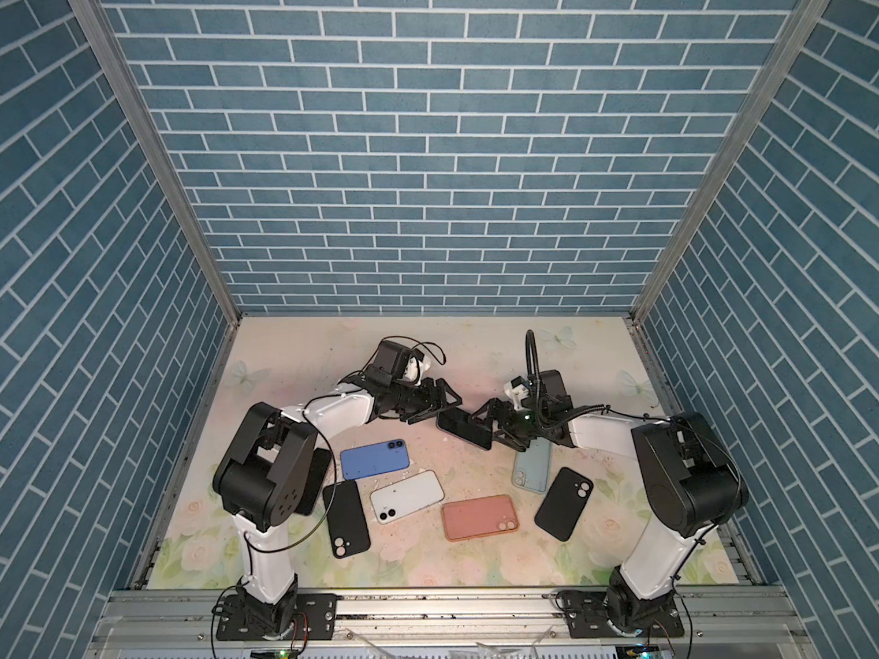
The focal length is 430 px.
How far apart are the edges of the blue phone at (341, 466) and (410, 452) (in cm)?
15.4
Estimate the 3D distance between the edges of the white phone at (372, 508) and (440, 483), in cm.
15.3
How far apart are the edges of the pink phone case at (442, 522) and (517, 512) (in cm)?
15.5
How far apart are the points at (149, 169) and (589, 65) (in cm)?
90.2
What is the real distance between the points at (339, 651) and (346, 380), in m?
0.463
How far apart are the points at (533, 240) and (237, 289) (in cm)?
82.7
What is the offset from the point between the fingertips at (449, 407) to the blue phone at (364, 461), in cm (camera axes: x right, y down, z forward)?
-19.0, 12.6, 3.4
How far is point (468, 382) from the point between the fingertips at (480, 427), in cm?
15.8
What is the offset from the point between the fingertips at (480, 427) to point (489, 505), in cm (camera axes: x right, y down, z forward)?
0.9, 14.9, -7.3
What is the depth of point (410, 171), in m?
0.941
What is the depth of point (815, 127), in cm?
72.2
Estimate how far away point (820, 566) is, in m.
0.710
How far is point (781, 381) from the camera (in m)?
0.786
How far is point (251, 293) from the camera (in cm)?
122.1
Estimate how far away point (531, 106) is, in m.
0.836
